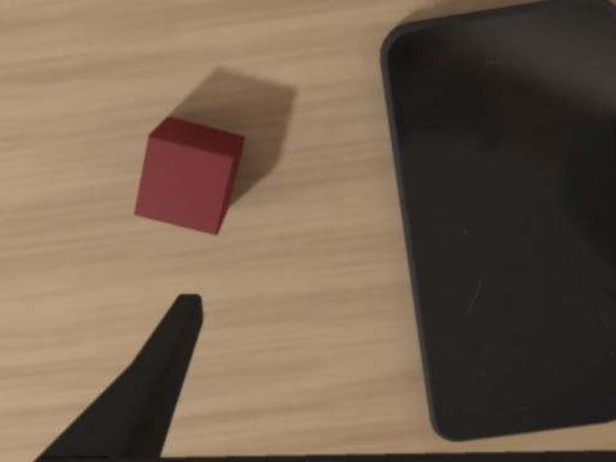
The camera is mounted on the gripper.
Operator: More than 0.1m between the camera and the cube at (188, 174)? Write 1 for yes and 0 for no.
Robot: 1
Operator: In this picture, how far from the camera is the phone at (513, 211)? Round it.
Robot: It's roughly 24cm from the lens.
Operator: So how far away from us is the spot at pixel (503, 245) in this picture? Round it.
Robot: Depth: 25cm.
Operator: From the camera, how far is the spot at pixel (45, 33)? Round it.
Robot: The spot at pixel (45, 33) sits about 24cm away.
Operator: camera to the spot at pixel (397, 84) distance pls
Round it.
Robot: I'd estimate 23cm.
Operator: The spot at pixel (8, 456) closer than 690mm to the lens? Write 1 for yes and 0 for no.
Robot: 1
